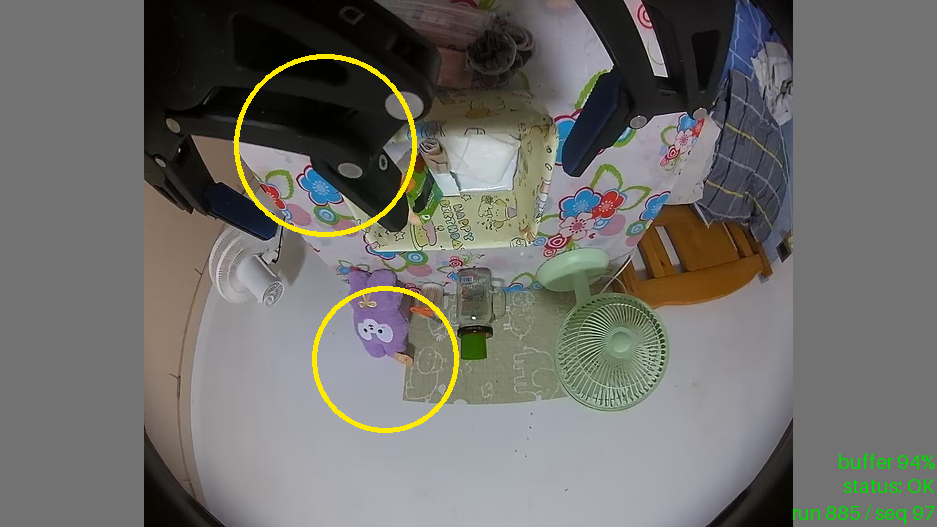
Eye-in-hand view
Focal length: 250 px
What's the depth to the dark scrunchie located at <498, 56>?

About 6.2 in

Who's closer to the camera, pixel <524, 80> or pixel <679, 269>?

Pixel <524, 80>

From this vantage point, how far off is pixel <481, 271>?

About 20.5 in

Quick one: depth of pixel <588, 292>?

About 19.1 in

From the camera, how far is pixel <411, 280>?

About 22.9 in

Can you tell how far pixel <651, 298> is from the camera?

About 20.8 in

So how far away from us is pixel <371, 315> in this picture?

About 20.2 in

